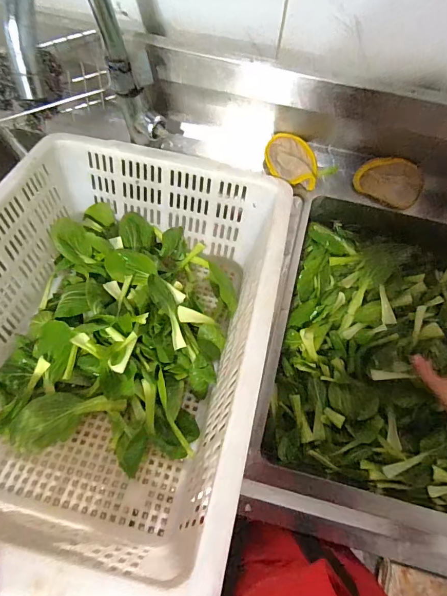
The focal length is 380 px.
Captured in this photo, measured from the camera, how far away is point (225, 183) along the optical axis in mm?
590

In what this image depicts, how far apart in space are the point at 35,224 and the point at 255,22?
1.425ft

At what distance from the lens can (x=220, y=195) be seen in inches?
23.88

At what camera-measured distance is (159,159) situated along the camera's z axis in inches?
23.09

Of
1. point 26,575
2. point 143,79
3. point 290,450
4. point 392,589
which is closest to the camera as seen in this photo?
point 26,575

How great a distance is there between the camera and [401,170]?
0.596 m

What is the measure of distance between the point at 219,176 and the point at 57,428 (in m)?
0.430

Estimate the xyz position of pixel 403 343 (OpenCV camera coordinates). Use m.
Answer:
(0.310, 0.078, 0.665)

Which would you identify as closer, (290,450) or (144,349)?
(144,349)

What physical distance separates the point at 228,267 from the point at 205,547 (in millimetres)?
462

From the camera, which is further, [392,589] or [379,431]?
[392,589]

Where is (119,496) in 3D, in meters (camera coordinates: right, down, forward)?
(-0.130, 0.247, 0.484)

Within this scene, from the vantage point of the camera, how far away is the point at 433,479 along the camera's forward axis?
609mm

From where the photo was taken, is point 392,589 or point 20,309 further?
point 392,589

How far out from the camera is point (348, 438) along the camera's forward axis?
24.39 inches

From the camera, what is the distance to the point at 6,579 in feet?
0.941

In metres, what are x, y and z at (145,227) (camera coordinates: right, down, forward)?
(-0.138, -0.126, 0.660)

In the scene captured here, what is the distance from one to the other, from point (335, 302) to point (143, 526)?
0.414 metres

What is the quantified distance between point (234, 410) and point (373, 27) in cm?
49.6

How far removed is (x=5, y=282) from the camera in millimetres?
545

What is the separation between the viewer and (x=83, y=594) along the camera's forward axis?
287 millimetres

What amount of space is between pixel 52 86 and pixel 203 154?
26.2cm

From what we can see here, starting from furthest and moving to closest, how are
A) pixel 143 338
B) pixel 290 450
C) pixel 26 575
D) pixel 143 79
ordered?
pixel 290 450 > pixel 143 338 > pixel 143 79 > pixel 26 575
